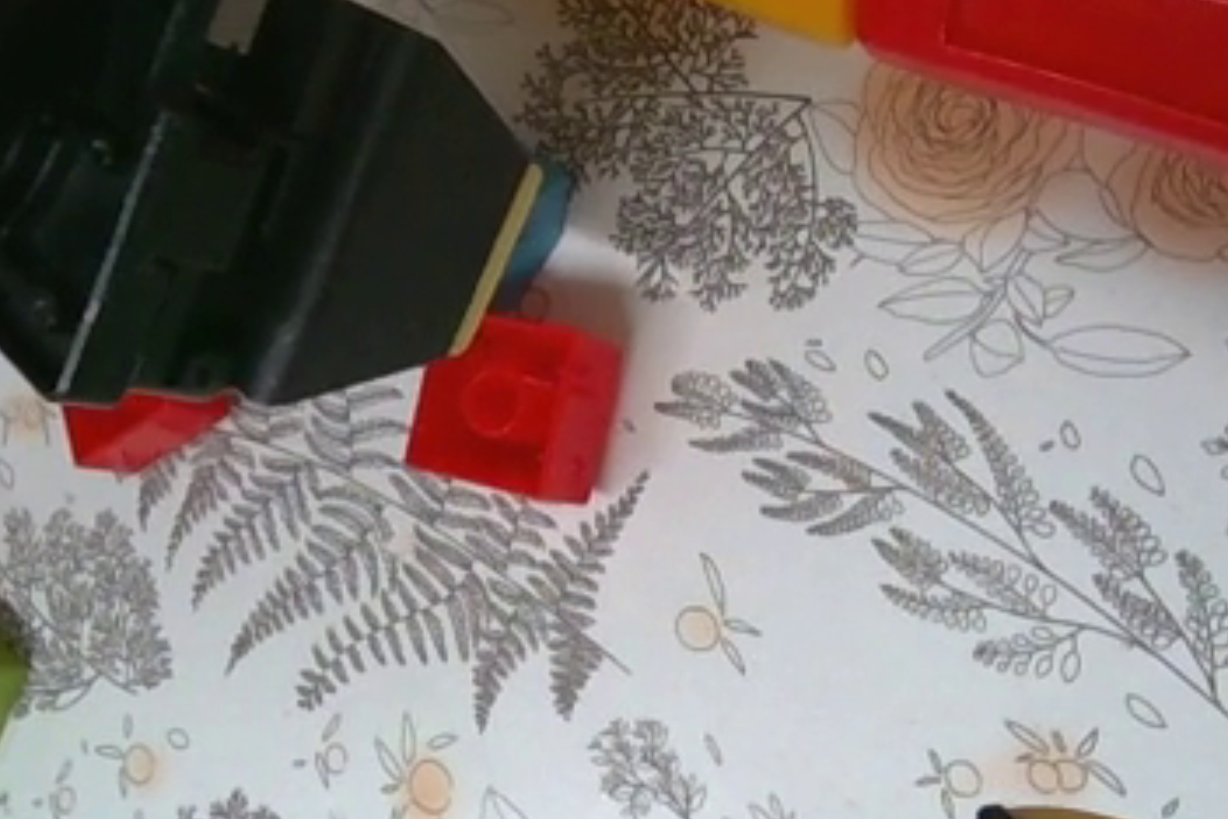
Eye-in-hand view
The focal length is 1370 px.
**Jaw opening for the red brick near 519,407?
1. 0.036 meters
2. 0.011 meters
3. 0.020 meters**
1

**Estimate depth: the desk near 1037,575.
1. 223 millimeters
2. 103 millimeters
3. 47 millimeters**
1

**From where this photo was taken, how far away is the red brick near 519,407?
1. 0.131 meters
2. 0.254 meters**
2

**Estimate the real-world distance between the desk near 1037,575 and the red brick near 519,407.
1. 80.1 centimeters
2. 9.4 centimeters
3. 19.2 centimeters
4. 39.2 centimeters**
2

